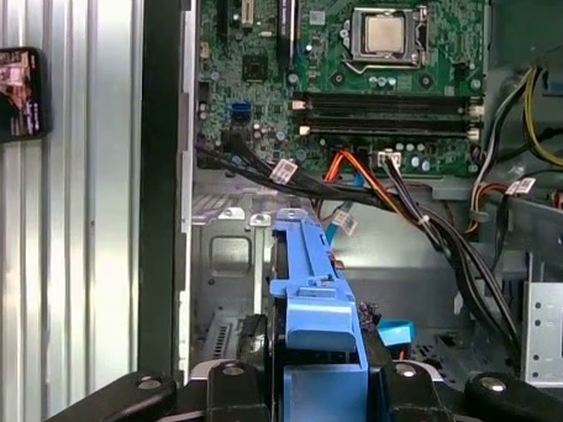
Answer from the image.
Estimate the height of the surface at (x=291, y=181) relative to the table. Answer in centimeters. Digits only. 8.3
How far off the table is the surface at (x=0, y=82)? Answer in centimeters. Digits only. 1.5
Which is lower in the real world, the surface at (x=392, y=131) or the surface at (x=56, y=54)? surface at (x=56, y=54)
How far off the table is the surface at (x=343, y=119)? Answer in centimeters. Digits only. 2.4
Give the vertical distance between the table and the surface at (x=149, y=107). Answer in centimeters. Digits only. 17.4
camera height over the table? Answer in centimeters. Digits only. 43.3
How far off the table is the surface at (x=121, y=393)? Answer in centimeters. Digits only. 33.1
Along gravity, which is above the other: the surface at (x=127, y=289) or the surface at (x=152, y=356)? surface at (x=152, y=356)
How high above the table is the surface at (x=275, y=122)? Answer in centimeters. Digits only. 1.8
